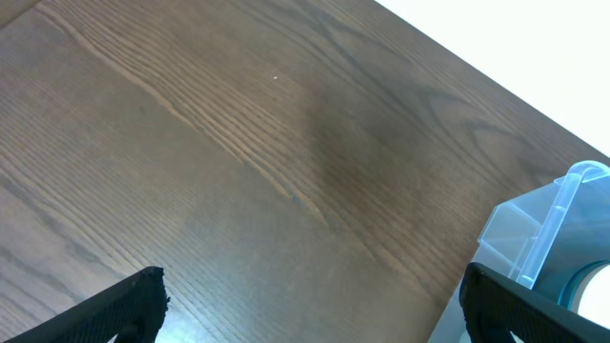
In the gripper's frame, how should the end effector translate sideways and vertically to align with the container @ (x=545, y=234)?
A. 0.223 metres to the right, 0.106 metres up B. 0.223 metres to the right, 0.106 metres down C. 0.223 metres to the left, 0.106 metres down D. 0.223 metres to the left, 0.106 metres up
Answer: B
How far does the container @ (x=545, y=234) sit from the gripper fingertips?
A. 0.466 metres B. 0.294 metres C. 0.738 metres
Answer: B
